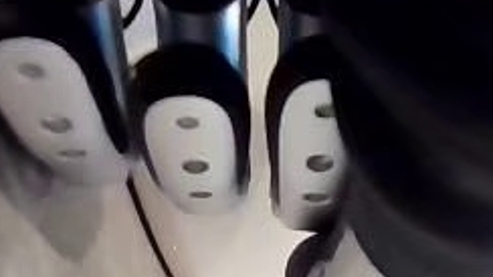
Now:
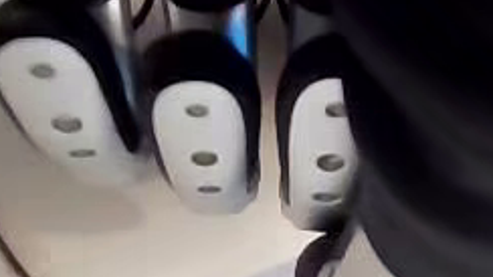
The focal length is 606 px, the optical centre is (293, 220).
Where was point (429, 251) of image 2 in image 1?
on the gripper
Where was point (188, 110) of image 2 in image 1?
moved
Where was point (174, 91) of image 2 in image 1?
moved
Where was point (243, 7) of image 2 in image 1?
on the gripper
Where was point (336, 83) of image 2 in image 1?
on the gripper
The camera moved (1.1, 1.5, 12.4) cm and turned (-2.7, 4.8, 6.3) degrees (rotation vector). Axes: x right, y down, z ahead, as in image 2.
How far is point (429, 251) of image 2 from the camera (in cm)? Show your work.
In image 1: it moves with the camera, so can't triangulate
Estimated depth ≈ 8.5 cm
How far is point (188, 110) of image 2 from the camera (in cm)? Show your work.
In image 1: it moved, so can't triangulate
Estimated depth ≈ 9.5 cm
